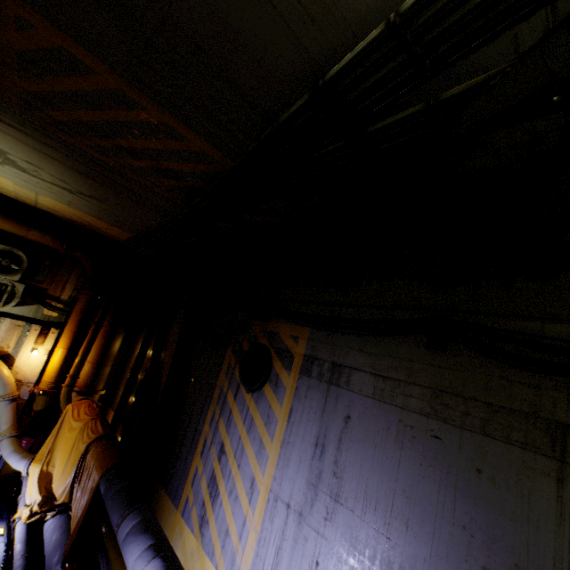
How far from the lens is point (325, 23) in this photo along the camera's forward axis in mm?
1826

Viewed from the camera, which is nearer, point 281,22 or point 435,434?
point 281,22

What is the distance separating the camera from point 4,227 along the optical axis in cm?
754

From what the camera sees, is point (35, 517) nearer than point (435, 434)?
No

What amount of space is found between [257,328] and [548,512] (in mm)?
4194

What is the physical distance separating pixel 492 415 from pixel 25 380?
10657 millimetres

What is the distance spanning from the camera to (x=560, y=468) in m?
2.17

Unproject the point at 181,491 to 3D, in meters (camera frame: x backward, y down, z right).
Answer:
(-5.28, 3.82, -1.92)

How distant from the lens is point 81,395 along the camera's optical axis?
8.35m

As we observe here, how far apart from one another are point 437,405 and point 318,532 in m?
2.03

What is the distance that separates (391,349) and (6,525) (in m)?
8.91

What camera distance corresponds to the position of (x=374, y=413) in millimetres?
3295

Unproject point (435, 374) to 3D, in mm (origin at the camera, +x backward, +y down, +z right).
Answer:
(-2990, 939, 1584)

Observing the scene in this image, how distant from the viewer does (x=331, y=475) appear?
339 cm

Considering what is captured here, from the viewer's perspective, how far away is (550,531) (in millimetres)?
2094

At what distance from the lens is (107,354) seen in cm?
878

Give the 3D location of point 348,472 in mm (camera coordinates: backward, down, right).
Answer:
(-3266, 2148, 730)

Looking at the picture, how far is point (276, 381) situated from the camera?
456cm

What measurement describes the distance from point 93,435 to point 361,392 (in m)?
6.07

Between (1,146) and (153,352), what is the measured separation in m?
5.33

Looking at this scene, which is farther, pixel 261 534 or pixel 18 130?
pixel 18 130

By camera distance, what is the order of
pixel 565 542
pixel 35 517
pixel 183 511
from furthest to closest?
pixel 35 517 → pixel 183 511 → pixel 565 542

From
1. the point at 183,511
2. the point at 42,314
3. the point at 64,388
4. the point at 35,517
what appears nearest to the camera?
the point at 183,511
